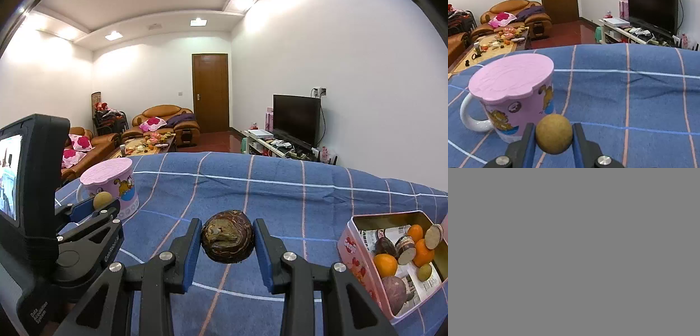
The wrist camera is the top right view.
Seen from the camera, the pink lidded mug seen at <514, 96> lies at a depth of 0.151 metres.
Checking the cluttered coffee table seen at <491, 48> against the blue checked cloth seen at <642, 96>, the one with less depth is the blue checked cloth.
